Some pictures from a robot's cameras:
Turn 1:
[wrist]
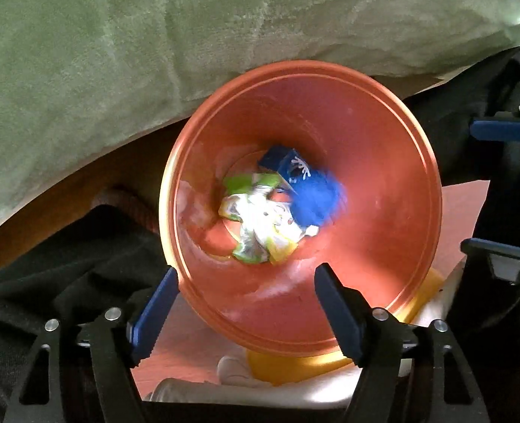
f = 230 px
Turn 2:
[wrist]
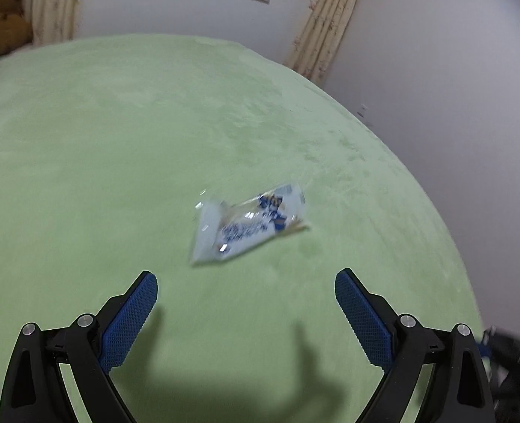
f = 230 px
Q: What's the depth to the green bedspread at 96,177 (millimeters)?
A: 181
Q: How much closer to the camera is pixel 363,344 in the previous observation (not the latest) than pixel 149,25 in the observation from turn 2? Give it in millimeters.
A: 1093
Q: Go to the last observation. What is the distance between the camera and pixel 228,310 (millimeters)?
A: 145
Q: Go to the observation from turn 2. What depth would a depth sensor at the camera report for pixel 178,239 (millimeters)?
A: 170
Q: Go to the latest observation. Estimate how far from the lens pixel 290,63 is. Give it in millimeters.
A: 1760
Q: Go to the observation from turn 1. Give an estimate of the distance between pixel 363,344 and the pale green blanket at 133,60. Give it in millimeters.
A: 161
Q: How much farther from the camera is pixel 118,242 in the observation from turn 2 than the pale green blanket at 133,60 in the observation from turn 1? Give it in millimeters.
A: 62
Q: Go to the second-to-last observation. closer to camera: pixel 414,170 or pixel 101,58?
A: pixel 101,58
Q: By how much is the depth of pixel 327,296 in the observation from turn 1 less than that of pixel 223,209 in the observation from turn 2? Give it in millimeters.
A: 104
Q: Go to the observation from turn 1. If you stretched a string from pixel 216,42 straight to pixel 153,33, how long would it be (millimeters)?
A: 39
